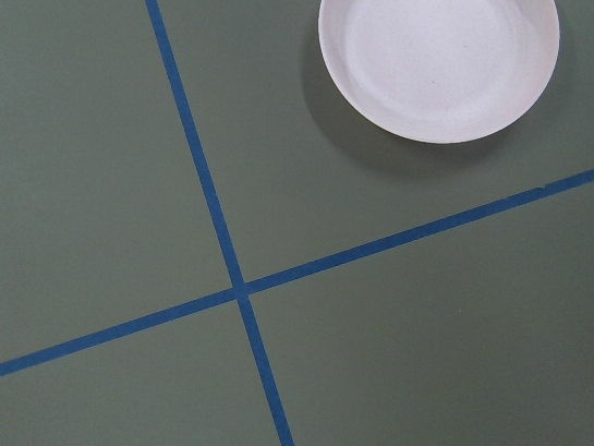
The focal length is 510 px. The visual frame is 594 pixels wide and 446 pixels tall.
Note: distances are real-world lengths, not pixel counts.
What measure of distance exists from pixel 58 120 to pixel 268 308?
24.6 centimetres

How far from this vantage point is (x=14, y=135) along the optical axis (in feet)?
1.448

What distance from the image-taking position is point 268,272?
426 mm

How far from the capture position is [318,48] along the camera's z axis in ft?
1.471

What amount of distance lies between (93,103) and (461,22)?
332mm

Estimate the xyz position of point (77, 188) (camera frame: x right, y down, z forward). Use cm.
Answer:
(-18.9, -3.0, 43.5)

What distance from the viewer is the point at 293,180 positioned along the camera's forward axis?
43.5 centimetres

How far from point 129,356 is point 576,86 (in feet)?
1.467

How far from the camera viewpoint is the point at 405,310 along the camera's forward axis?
42.1 cm

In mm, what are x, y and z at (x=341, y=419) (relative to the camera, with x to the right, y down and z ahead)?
(36, 160, 411)

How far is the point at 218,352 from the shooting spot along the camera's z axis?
0.418 m

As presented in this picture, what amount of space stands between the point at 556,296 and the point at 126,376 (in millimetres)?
362

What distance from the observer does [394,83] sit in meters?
0.440

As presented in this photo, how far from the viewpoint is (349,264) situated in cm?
42.6

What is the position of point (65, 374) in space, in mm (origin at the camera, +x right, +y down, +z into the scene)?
(-191, 125, 417)

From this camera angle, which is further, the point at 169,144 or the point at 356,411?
the point at 169,144

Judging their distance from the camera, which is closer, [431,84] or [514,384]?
[514,384]

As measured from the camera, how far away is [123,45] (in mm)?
450

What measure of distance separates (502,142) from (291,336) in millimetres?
246

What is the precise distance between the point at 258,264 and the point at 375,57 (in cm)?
20.7
